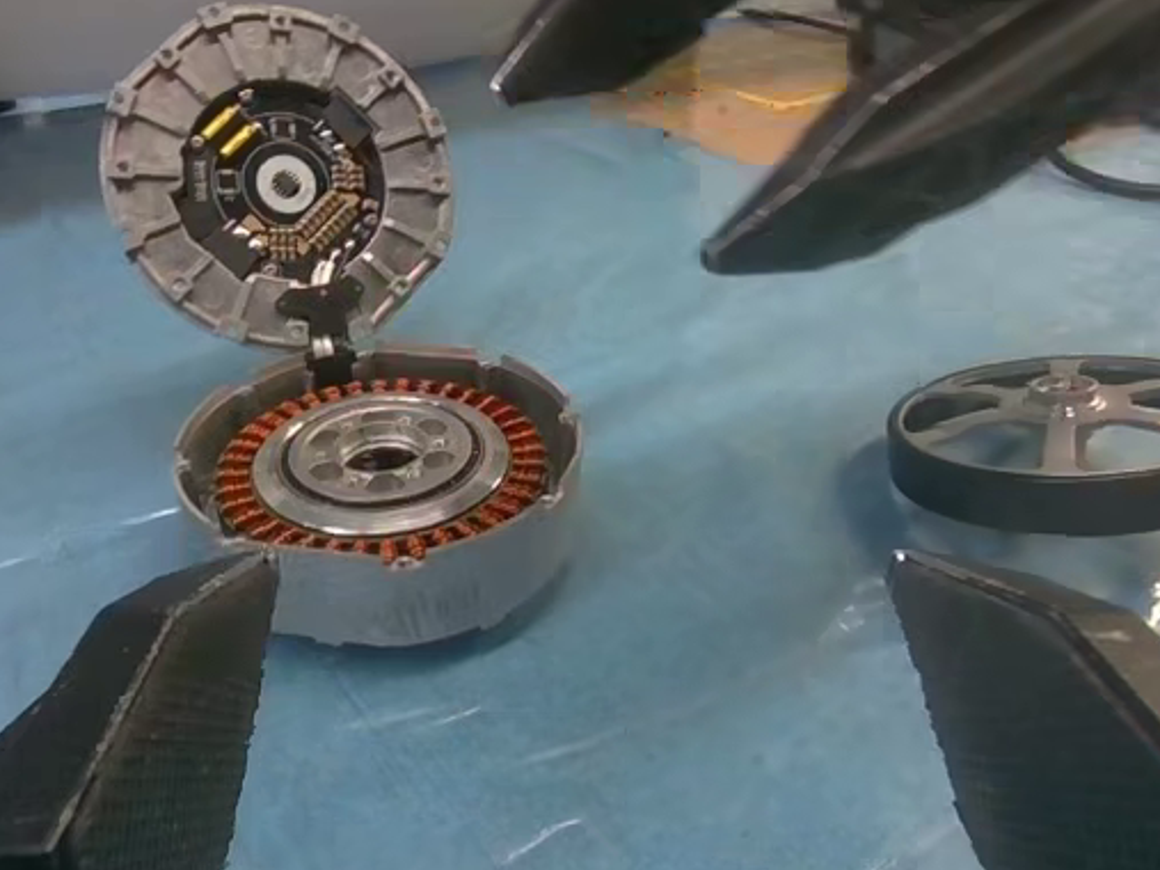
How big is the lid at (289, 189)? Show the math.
True span ≈ 8.8 cm
Opposite edges: (160, 47), (397, 307)
Span in pixels = √((397 - 160)² + (307 - 47)²) = 352 px
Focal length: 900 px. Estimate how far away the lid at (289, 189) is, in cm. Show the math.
Depth = focal length · true span / span in pixels = 900 · 8.8 / 352 = 22.5 cm
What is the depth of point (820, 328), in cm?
32.3
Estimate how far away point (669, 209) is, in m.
0.425
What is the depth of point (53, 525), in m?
0.233
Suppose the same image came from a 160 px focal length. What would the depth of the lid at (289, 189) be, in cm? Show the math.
Depth = focal length · true span / span in pixels = 160 · 8.8 / 352 = 4.0 cm
